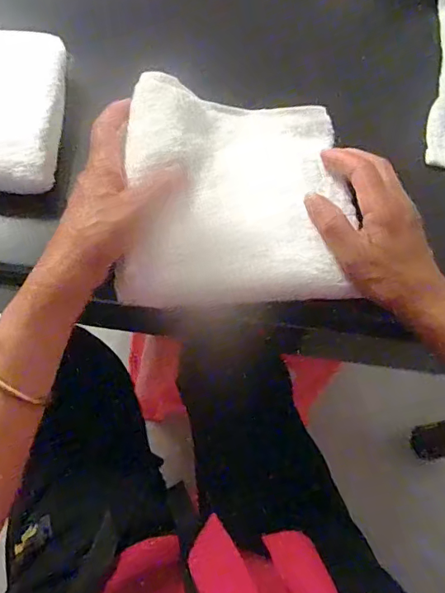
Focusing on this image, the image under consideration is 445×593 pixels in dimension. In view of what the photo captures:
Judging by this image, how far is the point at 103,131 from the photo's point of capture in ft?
1.11

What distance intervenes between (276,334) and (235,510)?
7.63 inches

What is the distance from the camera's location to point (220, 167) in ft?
1.25

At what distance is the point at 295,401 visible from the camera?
57.6 centimetres

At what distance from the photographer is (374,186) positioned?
37.7cm

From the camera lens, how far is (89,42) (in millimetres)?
887

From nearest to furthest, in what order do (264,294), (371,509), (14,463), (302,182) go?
(14,463), (264,294), (302,182), (371,509)

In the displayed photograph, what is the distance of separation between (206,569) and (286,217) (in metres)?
0.24

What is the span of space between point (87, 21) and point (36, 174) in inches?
26.60

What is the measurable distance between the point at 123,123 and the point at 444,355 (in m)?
0.28

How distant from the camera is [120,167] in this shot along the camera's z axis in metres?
0.33

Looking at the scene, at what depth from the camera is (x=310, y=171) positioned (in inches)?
16.10

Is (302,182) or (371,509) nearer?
(302,182)

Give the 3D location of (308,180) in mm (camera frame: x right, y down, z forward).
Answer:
(69, -99, 407)

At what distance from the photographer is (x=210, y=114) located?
0.40 meters

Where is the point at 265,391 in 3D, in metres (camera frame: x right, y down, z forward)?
(0.046, 0.103, 0.581)

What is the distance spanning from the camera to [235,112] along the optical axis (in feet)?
1.33

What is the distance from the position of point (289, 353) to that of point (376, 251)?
0.24 m

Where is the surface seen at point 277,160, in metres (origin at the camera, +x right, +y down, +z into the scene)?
(0.045, -0.116, 0.407)

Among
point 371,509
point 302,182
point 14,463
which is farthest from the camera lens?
point 371,509

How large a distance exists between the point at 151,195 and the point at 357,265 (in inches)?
6.26

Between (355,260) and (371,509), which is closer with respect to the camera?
(355,260)
